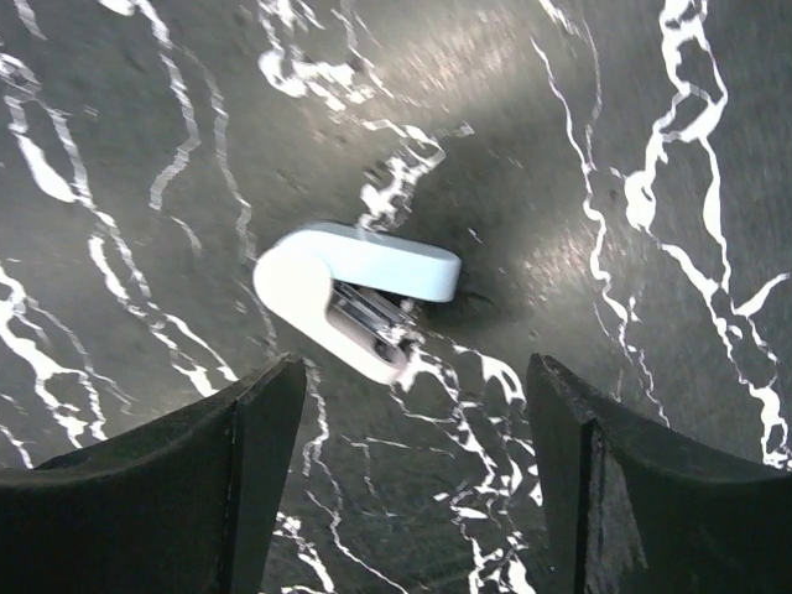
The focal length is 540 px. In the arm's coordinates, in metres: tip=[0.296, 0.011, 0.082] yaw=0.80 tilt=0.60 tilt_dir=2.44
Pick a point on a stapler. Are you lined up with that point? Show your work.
Stapler: at (328, 271)
Going straight down, the gripper lands at: (426, 299)
Error right in the image ≈ -0.032 m
Error up in the image ≈ 0.017 m
Image right, in the arm's axes = (cos(yaw), sin(yaw)) = (cos(0.80), sin(0.80)) = (0.697, 0.717)
Image up, in the arm's axes = (-sin(yaw), cos(yaw)) = (-0.717, 0.697)
Move = error right × image right + error up × image up = -0.032 × (0.697, 0.717) + 0.017 × (-0.717, 0.697) = (-0.034, -0.011) m
Target = tip + move = (0.296, 0.011) + (-0.034, -0.011) = (0.262, 0.000) m
Distance to move = √((-0.034)² + (-0.011)²) = 0.036 m
Lined up (within 0.02 m)? 0.036 ≥ 0.02, so no
